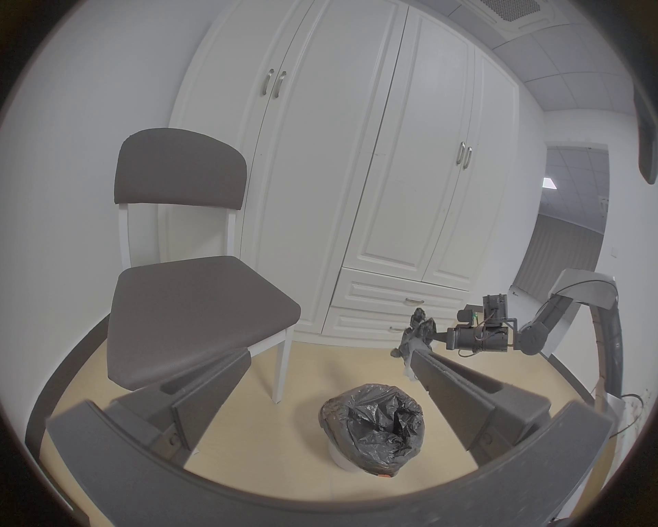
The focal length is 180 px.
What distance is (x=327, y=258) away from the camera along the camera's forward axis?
692 mm

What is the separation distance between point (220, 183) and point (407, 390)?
1.118 m

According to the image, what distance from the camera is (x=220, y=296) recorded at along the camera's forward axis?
0.350 metres

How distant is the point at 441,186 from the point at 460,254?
354 millimetres

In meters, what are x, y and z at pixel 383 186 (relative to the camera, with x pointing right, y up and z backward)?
(0.204, 0.287, -0.610)

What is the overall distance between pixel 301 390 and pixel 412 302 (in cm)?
63.0

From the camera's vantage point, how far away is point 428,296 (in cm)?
80.4

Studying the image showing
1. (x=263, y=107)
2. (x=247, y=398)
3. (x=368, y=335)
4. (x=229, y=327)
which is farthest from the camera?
(x=368, y=335)

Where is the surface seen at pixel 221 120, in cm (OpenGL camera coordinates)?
(-37.7, 50.4, -45.9)

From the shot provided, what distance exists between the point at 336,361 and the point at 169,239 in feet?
3.037

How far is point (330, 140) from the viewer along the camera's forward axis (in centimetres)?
53.4

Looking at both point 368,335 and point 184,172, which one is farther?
point 368,335

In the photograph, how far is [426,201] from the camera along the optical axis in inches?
25.38

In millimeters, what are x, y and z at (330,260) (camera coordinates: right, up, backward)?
(9, 15, -695)

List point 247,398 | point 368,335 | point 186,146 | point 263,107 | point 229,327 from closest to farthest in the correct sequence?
point 229,327 < point 186,146 < point 263,107 < point 247,398 < point 368,335

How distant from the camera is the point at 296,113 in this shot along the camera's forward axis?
48.7 centimetres

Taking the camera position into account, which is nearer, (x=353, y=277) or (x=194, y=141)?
(x=194, y=141)

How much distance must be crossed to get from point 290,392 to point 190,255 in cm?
67.8

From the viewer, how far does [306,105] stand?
0.478 m

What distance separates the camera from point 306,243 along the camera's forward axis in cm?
66.1

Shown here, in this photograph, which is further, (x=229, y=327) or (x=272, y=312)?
(x=272, y=312)

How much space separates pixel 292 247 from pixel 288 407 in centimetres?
59.6

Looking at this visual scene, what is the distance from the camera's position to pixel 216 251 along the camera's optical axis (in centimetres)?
62.7
